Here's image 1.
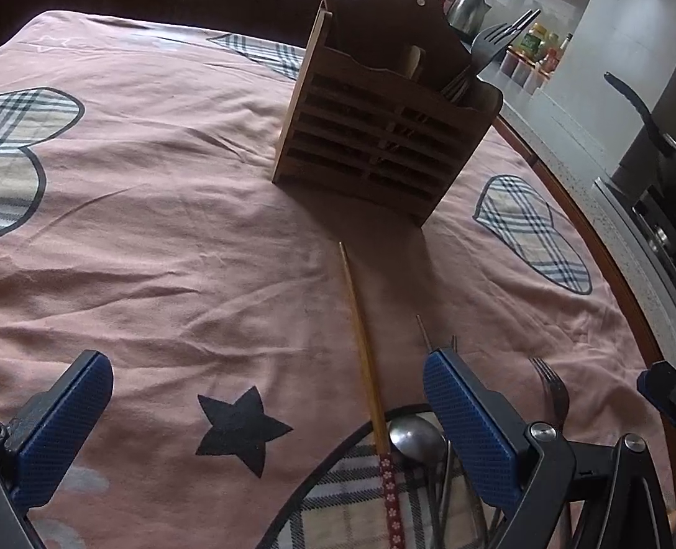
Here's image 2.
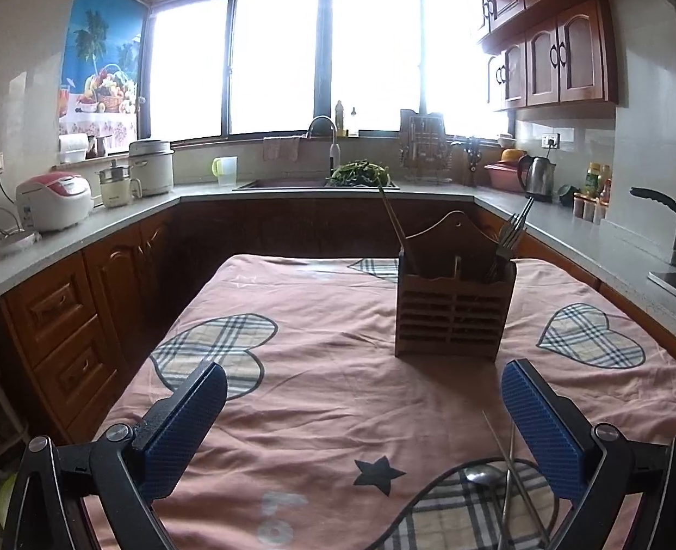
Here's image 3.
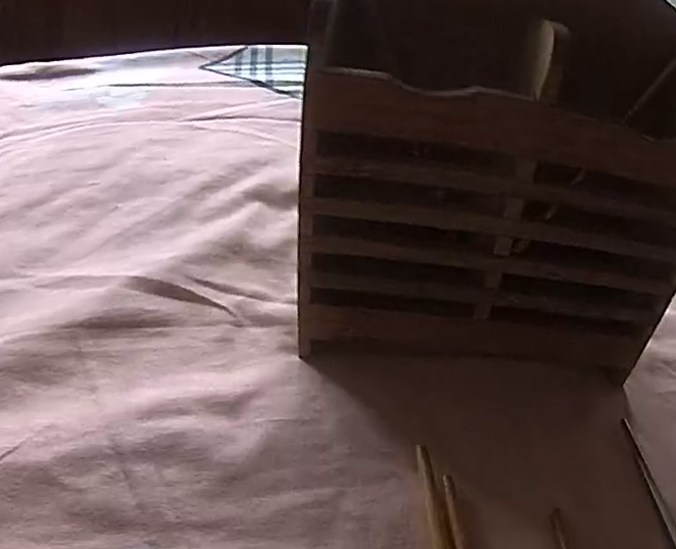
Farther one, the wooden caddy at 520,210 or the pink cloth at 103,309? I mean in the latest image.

the pink cloth

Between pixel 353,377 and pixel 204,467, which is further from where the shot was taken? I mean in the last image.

pixel 353,377

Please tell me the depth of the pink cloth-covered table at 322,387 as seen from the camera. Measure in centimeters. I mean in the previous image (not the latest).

37.3 centimeters

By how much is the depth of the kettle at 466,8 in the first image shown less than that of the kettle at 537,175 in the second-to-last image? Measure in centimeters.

19.4 centimeters

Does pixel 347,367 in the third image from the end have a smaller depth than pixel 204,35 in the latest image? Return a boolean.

true

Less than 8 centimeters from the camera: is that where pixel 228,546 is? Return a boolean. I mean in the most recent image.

false

